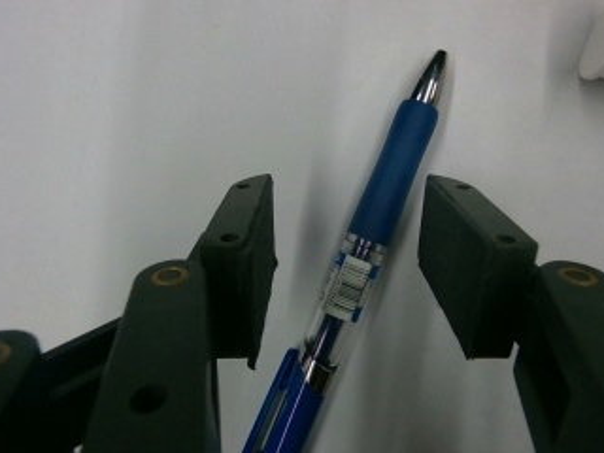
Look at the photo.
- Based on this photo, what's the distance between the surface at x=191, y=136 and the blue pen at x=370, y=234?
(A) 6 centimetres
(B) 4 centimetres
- A
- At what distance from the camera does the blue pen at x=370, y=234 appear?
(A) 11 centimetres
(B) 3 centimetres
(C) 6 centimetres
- A
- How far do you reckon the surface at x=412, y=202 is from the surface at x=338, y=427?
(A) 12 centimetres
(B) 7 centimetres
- B
